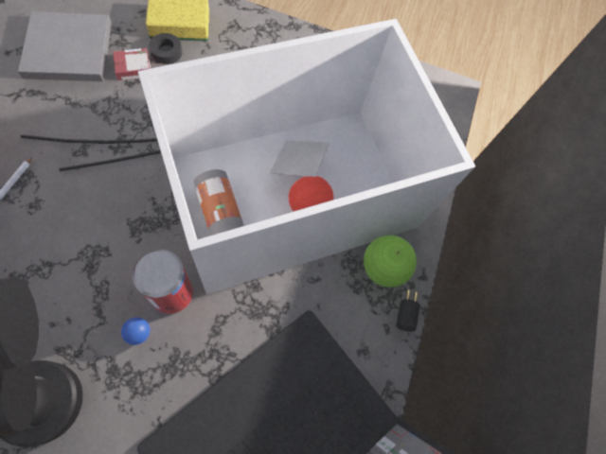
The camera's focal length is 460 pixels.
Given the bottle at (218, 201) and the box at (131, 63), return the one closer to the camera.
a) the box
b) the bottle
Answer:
b
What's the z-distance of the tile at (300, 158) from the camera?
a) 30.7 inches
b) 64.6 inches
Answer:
a
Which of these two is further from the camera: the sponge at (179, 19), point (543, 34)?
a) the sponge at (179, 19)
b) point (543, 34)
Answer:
b
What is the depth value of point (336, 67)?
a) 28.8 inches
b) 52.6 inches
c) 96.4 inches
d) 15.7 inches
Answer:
a
